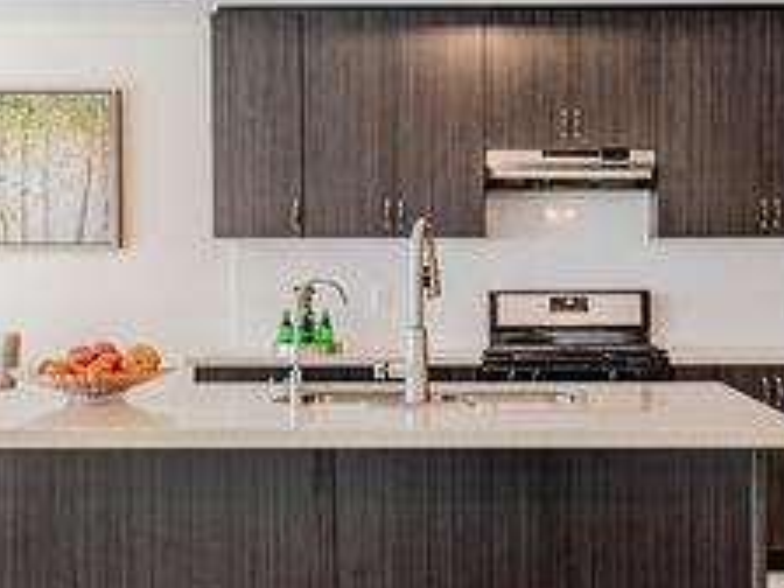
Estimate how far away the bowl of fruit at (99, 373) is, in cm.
258.8
